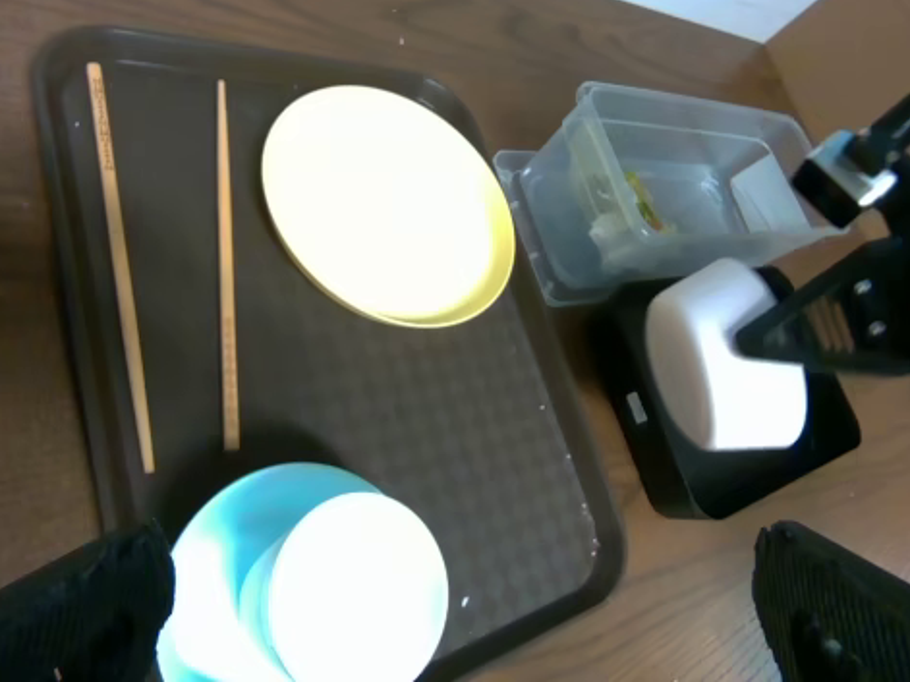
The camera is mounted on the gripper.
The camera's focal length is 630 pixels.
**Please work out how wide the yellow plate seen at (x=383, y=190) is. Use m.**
Around 0.185 meters across.

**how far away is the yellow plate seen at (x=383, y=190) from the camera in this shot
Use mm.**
438 millimeters.

